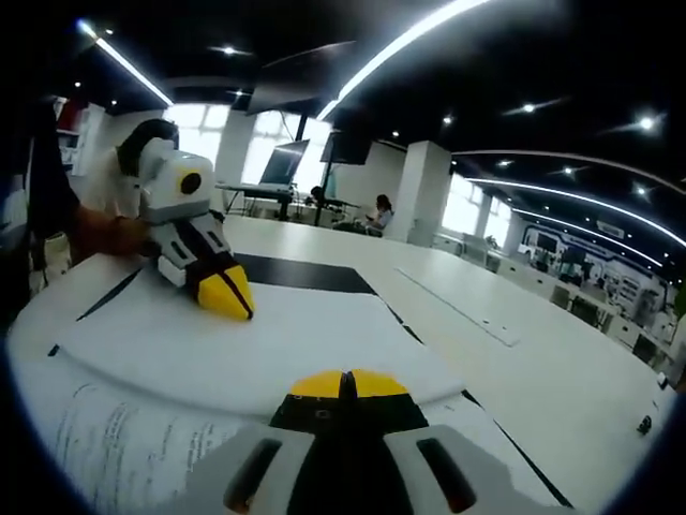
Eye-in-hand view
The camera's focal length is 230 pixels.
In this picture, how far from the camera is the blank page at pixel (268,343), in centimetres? I'd say 15.5 centimetres.
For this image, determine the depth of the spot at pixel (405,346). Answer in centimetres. 19.6 centimetres, roughly.
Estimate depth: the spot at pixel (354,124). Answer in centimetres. 422.0 centimetres, roughly.
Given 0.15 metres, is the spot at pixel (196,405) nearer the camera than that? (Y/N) Y
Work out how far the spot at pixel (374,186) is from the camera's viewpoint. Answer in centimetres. About 486.5 centimetres.
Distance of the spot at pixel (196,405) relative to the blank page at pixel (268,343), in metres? My estimate is 0.078 metres.
